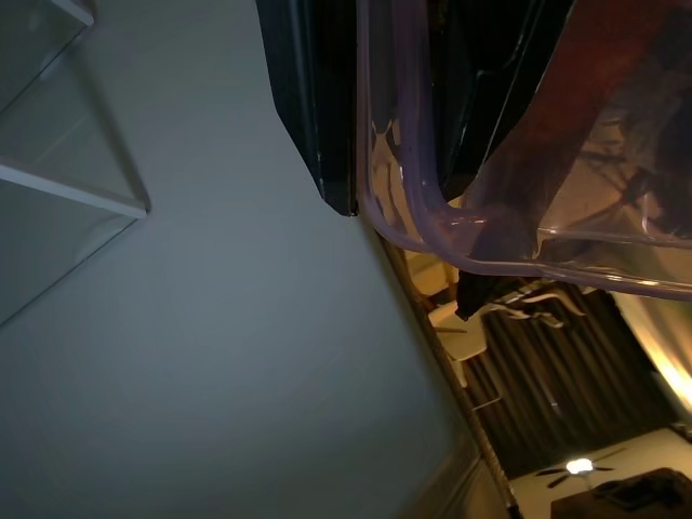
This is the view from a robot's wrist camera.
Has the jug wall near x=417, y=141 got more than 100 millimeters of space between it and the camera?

No.

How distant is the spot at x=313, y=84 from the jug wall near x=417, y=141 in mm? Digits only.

27

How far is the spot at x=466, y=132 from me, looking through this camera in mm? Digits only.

74

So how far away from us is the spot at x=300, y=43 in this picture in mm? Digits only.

60

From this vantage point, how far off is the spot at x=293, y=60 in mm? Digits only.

63

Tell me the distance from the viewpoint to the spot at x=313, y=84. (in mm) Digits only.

65

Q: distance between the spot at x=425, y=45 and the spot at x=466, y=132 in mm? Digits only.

18

